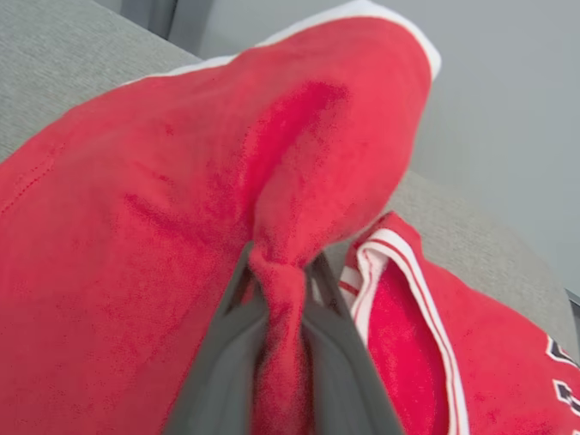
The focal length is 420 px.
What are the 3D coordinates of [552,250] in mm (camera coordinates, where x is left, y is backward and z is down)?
(-476, -755, 59)

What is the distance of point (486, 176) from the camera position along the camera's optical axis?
25.14 inches

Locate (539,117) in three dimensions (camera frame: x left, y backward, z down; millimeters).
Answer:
(-312, -526, -126)

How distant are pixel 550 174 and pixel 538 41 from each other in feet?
0.752

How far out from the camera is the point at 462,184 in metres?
0.667

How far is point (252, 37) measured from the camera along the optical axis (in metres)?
0.532

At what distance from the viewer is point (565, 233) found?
2.329ft

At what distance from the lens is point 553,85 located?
0.482 meters

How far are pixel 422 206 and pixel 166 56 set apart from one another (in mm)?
207

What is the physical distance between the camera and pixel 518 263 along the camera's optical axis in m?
0.343

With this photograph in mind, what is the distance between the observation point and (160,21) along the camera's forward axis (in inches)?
21.38

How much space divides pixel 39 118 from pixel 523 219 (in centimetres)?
72.3

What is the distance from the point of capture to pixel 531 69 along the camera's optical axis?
47.2 cm

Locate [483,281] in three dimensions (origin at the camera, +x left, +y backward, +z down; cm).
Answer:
(-14.3, -30.9, 4.7)

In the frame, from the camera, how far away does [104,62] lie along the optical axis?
238 mm
